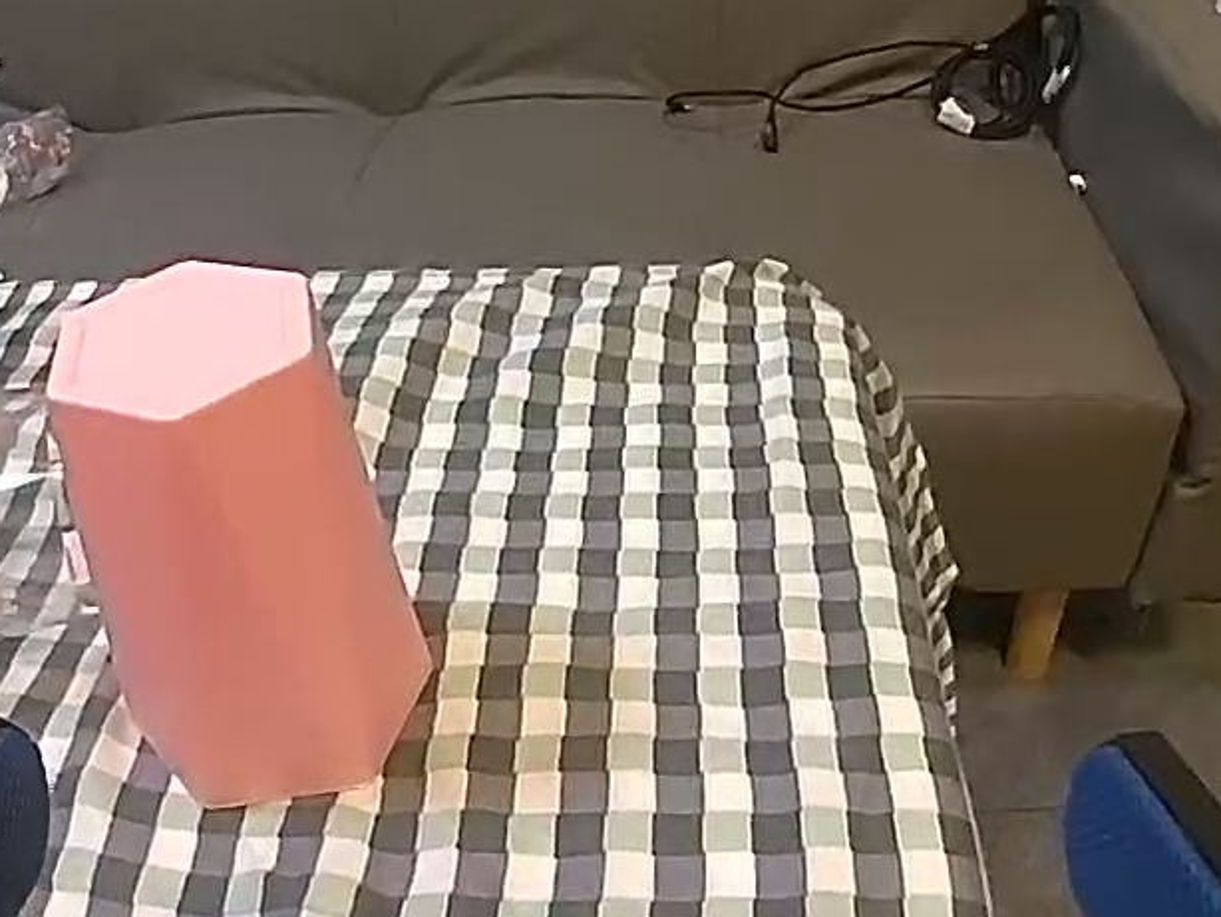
Query: Is the pink hexagonal cup at 269,651 too wide for gripper fingers that max out at 3cm? True or false?
Result: True.
Query: If the camera stays put, does the pink hexagonal cup at 269,651 need to go right or left to end up horizontally centred?
Result: Right.
